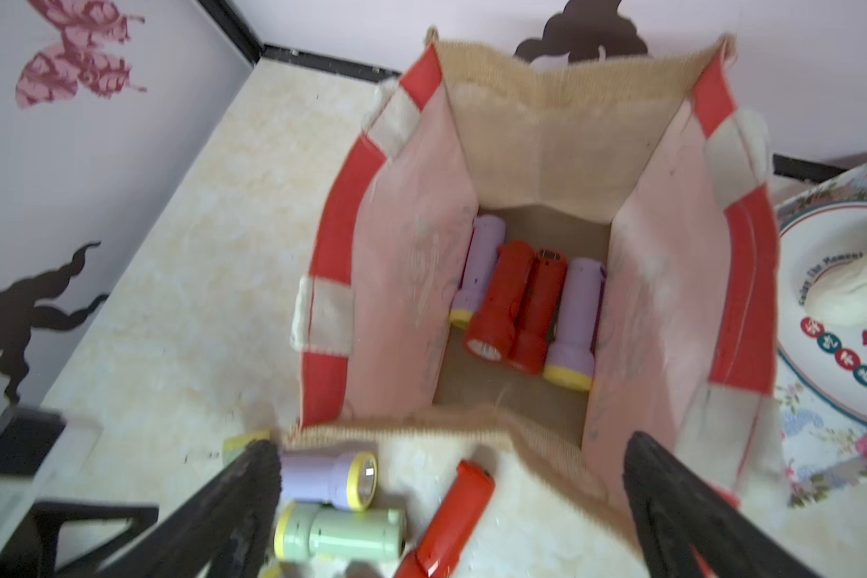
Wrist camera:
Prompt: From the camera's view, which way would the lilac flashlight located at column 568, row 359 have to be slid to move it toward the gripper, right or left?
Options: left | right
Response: left

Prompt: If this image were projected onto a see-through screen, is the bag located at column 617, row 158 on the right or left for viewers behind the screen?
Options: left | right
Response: left

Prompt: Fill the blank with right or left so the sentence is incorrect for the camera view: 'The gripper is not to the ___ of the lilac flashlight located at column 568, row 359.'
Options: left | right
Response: left

